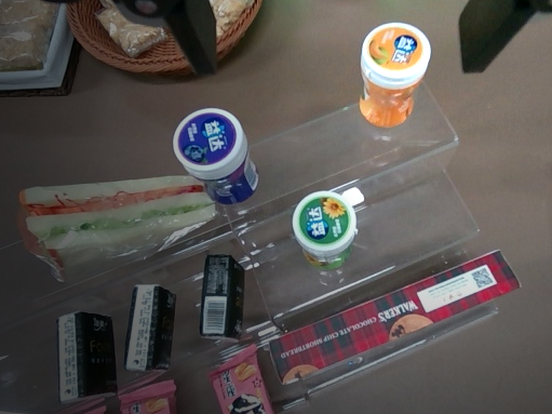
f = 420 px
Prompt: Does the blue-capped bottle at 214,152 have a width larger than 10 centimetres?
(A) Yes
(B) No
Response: B

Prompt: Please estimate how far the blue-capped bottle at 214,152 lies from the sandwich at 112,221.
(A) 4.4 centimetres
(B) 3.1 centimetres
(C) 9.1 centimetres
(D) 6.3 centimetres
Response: C

